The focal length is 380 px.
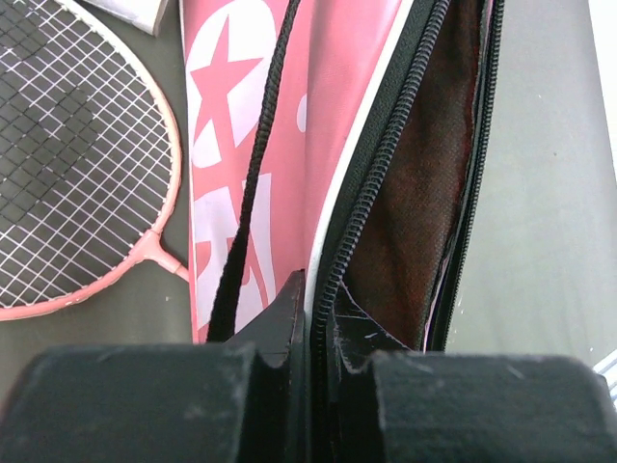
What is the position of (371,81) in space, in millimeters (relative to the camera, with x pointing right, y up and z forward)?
(15, 40, 99)

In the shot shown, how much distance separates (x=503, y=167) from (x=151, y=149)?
39.2 centimetres

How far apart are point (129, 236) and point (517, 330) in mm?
435

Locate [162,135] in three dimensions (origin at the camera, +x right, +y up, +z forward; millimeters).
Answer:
(-106, 68, 262)

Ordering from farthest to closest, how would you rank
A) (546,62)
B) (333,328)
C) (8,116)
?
(546,62), (8,116), (333,328)

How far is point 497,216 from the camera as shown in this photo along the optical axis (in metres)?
0.442

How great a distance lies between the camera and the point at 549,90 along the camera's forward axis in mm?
505

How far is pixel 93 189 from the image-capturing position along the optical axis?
243mm

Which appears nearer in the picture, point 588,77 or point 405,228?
point 405,228

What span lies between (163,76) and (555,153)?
0.498 m

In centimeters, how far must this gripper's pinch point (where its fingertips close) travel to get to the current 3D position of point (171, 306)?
15.8

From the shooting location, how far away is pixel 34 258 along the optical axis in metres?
0.227

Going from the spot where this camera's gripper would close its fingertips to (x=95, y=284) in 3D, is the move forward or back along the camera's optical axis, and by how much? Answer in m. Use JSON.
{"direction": "forward", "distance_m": 0.089}

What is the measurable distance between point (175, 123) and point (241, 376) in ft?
0.875

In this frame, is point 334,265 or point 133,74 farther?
point 133,74

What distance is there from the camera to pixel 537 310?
471 millimetres

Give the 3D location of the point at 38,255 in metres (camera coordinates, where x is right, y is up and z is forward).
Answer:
(-0.168, -0.014, 0.228)

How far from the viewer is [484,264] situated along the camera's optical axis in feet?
1.398

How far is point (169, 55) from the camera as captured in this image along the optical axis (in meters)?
0.273

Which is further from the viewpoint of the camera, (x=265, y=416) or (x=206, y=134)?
(x=206, y=134)

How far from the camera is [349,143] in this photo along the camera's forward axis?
10.1cm

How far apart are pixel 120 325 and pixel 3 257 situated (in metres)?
0.078

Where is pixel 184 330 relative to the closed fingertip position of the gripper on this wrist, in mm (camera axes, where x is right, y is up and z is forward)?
(-94, -51, 121)

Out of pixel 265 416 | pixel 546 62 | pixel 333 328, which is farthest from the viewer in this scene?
pixel 546 62

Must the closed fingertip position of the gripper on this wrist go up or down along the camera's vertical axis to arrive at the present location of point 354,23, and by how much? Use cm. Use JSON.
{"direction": "up", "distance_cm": 7.7}

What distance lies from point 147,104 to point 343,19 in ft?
0.642

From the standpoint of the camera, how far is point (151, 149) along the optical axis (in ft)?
0.849
